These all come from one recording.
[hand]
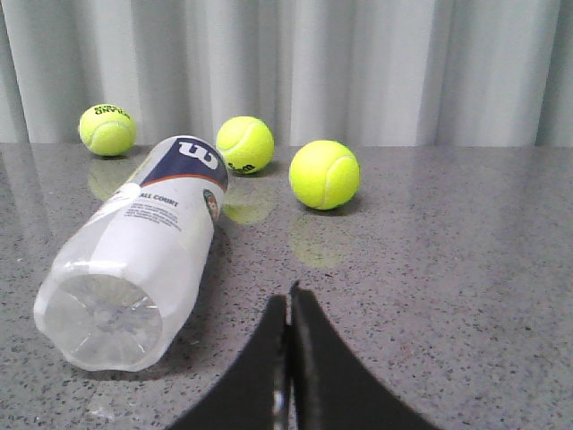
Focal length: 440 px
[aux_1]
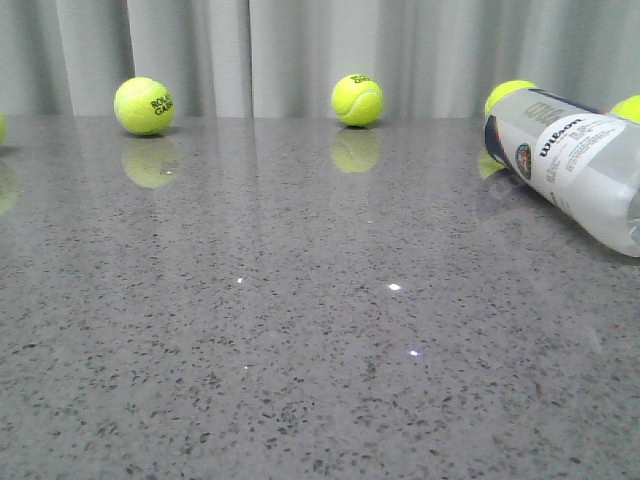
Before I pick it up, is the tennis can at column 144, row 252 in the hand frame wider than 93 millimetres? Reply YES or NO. NO
